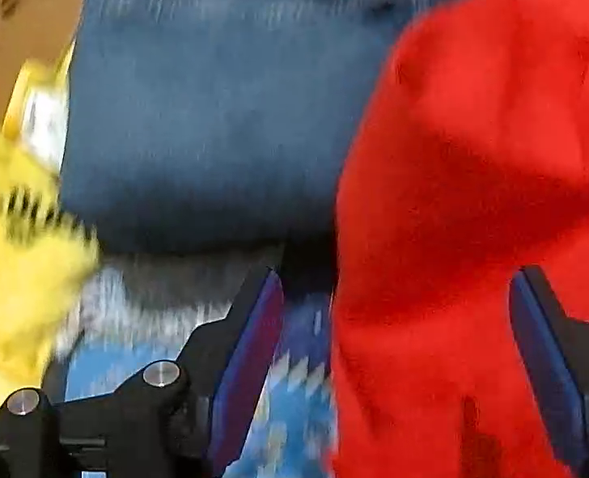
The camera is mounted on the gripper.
[request] Tell me which of the spot at (x=413, y=440) and the spot at (x=107, y=298) sits nearer to the lens.
[reply] spot at (x=413, y=440)
[request] Tell me which of the spot at (x=583, y=6) and the spot at (x=394, y=116) sits nearer to the lens.
[reply] spot at (x=394, y=116)
[request] Tell me which of the spot at (x=39, y=348) and the spot at (x=436, y=306) sits nearer to the lens.
[reply] spot at (x=436, y=306)
[request] The spot at (x=394, y=116) from the spot at (x=5, y=382), distance in m?
[reply] 0.273
[request] Estimate, in the real 3D scene, the distance from the spot at (x=436, y=306) to the spot at (x=583, y=6). Use m.
[reply] 0.253
[request] What's the distance to the spot at (x=5, y=382) from the camera position in m?
[reply] 0.262
[request] The spot at (x=413, y=440) to the spot at (x=39, y=348), how far in m?
[reply] 0.216
